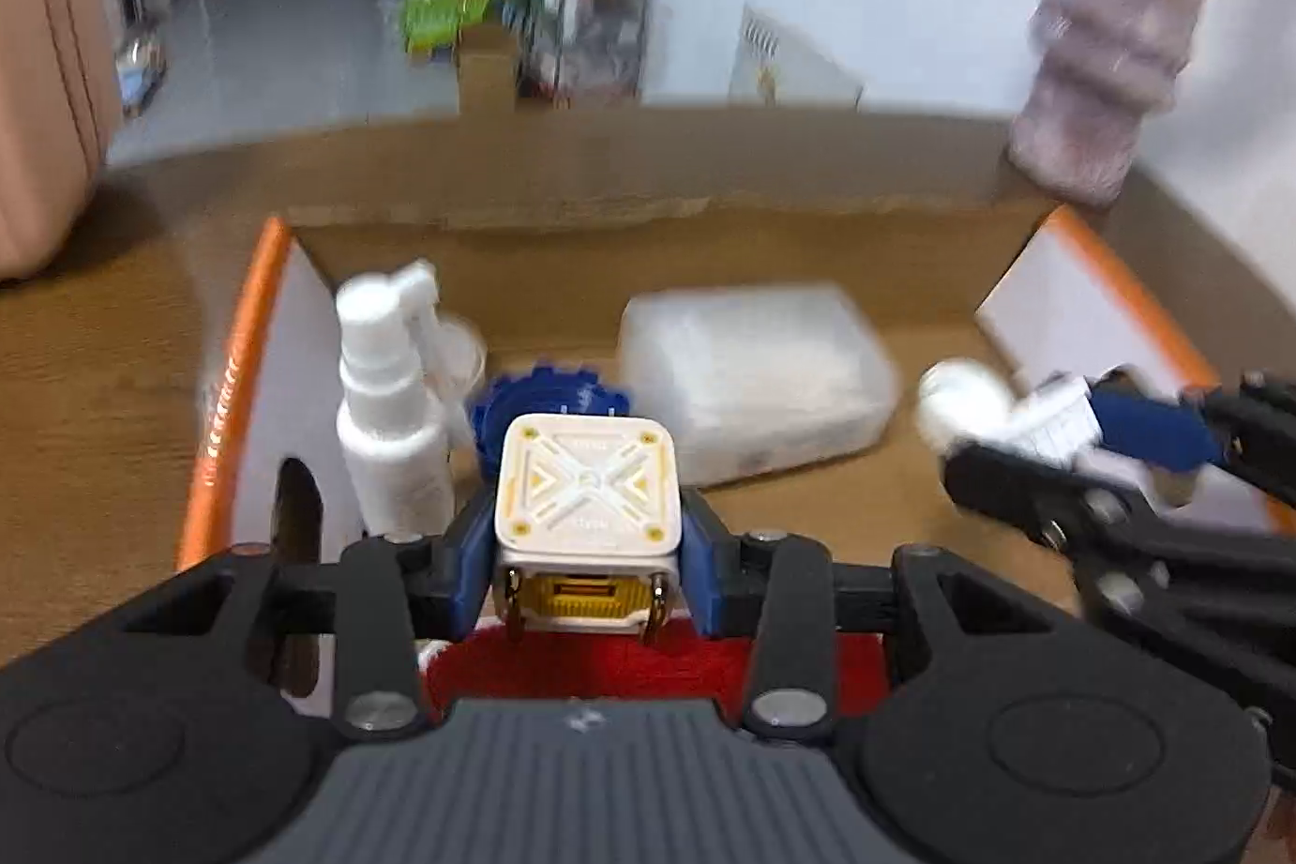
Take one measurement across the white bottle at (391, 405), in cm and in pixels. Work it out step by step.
True size ~ 2.4 cm
Edges: (339, 410), (439, 401)
Apparent size = sqrt((439 - 339)**2 + (410 - 401)**2) = 100 px
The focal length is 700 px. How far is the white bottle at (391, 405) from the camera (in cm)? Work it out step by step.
Depth = focal length * true size / apparent size = 700 * 2.4 / 100 = 16.8 cm
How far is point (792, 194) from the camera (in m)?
0.38
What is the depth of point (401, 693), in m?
0.06
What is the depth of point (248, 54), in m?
2.51
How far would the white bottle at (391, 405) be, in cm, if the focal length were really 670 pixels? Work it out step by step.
Depth = focal length * true size / apparent size = 670 * 2.4 / 100 = 16.1 cm
